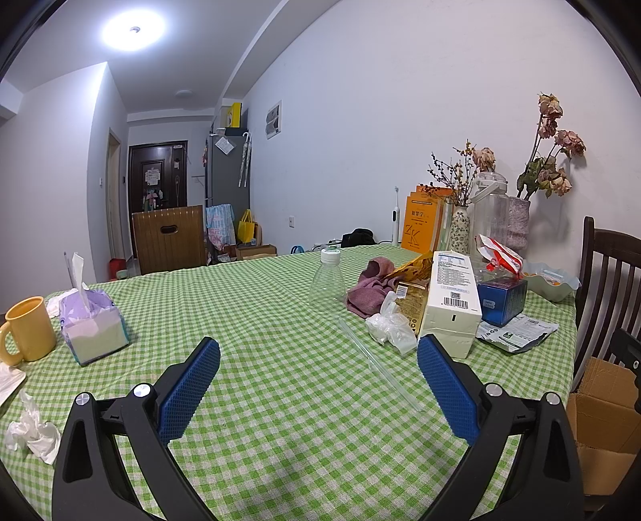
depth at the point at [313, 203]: 1.738 m.
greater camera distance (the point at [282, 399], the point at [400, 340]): The point at [400, 340].
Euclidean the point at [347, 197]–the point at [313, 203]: 0.397 m.
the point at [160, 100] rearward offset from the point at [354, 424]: 2.460 m.
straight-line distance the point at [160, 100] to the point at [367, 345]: 4.473 m.
